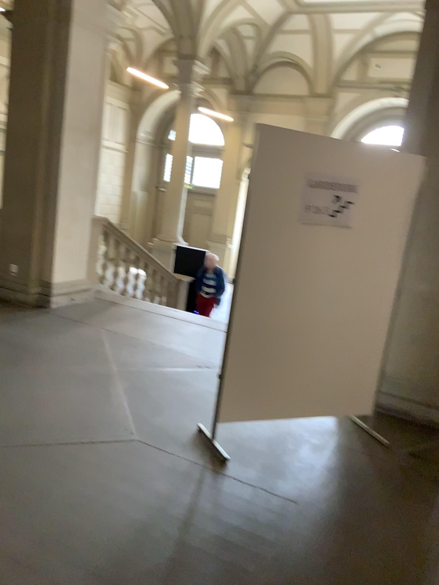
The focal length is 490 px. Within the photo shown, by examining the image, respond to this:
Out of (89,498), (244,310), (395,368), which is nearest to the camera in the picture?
(89,498)

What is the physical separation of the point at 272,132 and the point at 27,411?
2300 millimetres

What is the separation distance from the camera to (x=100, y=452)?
2.78 metres

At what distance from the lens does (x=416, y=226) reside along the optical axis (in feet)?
12.1

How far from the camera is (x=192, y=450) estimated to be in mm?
2934

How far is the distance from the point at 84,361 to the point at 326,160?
8.47ft

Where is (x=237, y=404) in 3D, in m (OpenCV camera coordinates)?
(0.11, 0.71, 3.06)

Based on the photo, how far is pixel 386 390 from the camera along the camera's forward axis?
394 centimetres

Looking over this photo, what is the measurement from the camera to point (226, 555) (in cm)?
212

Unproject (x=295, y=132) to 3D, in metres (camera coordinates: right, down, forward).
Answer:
(0.43, -0.91, 2.80)

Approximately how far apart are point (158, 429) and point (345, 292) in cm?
150

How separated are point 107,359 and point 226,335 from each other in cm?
175

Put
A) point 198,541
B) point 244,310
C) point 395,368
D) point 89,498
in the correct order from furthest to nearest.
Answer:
point 395,368 > point 244,310 > point 89,498 > point 198,541

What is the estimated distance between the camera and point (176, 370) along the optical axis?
425cm

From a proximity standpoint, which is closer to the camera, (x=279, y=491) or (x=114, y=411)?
(x=279, y=491)

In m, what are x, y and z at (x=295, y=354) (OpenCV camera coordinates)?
(0.48, 0.41, 3.13)

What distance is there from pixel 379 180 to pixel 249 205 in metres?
0.89

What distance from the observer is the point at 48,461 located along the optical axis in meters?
2.62

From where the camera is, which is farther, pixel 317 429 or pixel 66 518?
pixel 317 429

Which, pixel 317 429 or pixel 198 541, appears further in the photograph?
pixel 317 429

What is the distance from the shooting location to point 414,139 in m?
3.82

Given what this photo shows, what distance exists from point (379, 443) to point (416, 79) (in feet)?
9.12

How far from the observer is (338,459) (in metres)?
3.07
